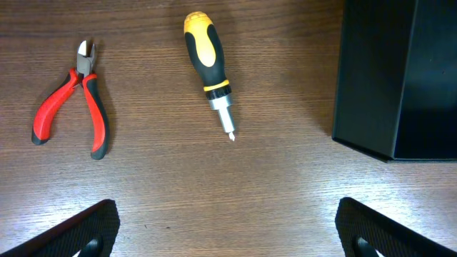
Question: Which way along the image's horizontal axis does the box at (395, 120) need to go to meet the screwdriver at (205, 51)? Reply with left or right.
Answer: left

Question: Should the gripper move down or up in the image if it needs to back off from the screwdriver at (205, 51)?
Answer: down

Question: In the image, going from the box at (395, 120) to the screwdriver at (205, 51), is the direction up or down?
Answer: up

